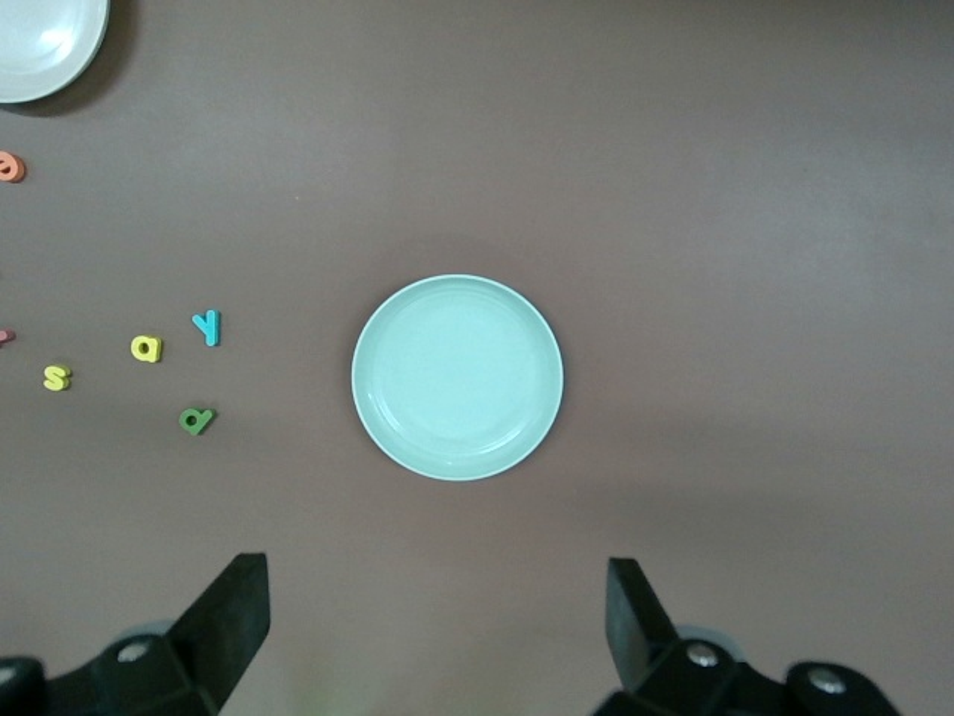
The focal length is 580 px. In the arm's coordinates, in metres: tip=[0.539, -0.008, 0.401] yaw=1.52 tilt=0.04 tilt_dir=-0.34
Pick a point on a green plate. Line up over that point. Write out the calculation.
Green plate: pixel (459, 376)
Where the gripper would land: (470, 357)
Offset right in the image: about -0.011 m
Offset up in the image: about -0.019 m
Image right, in the arm's axes = (cos(yaw), sin(yaw)) = (cos(1.52), sin(1.52)) = (0.051, 0.999)
Image up, in the arm's axes = (-sin(yaw), cos(yaw)) = (-0.999, 0.051)
Move = offset right * image right + offset up * image up = -0.011 * (0.051, 0.999) + (-0.019) * (-0.999, 0.051) = (0.018, -0.012) m
Target = tip + move = (0.539, -0.008) + (0.018, -0.012) = (0.557, -0.020) m
Distance to move = sqrt(0.018^2 + (-0.012)^2) = 0.022 m
Lined up before moving (within 0.02 m)? 0.022 >= 0.02, so no
